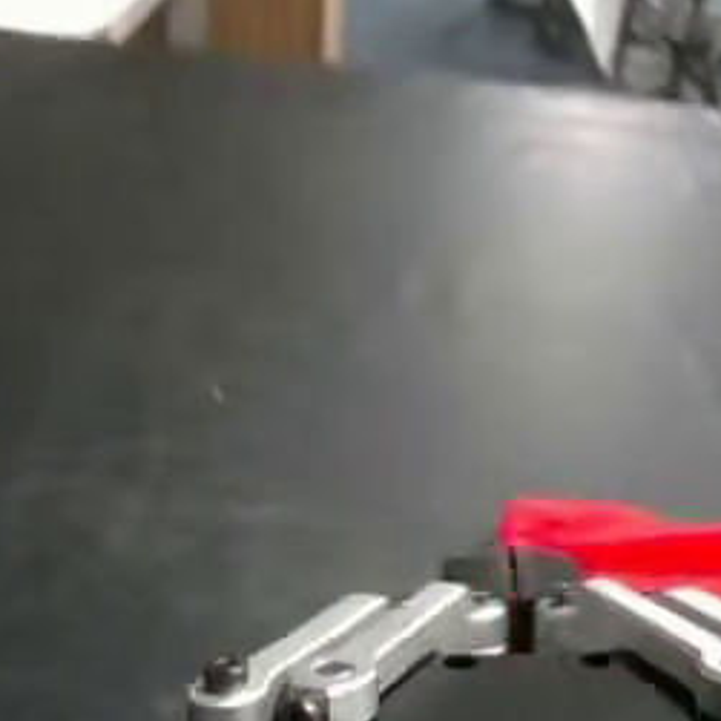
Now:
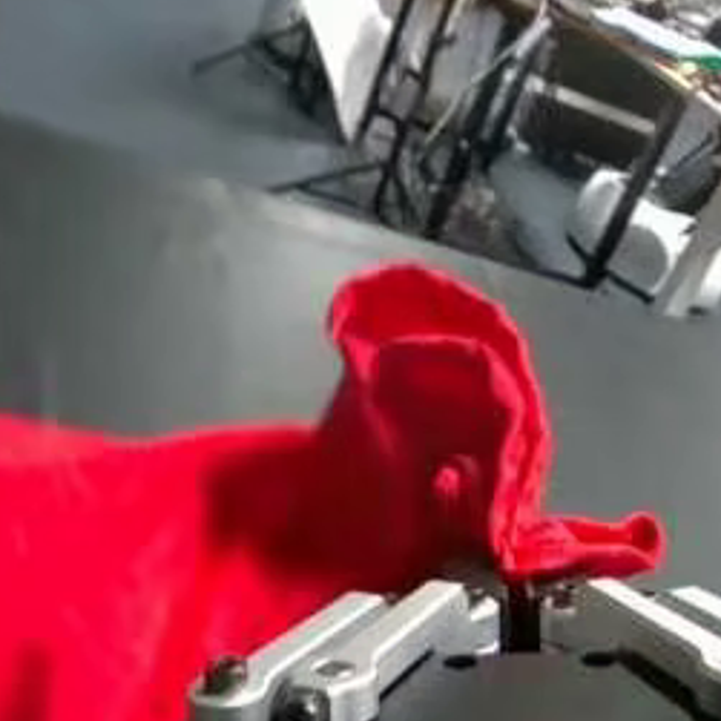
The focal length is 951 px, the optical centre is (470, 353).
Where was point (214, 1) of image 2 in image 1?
out of view
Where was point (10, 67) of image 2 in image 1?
hidden
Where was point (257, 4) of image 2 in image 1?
out of view
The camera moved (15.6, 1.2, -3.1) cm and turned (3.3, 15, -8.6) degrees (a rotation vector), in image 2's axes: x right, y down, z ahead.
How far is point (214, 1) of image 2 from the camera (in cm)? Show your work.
Match in image 1: out of view, so can't triangulate
Depth ≈ 391.7 cm
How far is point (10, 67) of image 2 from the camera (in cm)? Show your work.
Match in image 1: hidden, so can't triangulate
Depth ≈ 259.0 cm
